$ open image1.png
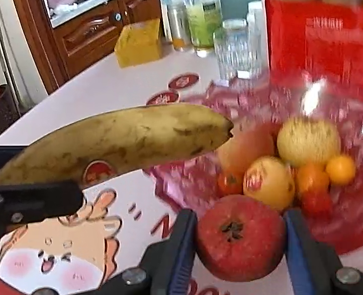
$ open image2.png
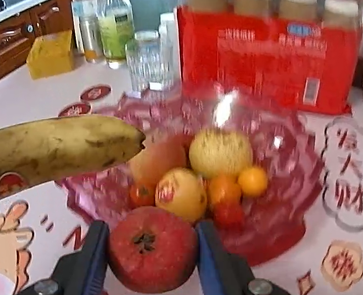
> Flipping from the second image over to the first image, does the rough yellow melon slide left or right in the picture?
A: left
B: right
B
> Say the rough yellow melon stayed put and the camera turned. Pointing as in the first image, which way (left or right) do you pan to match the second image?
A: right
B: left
A
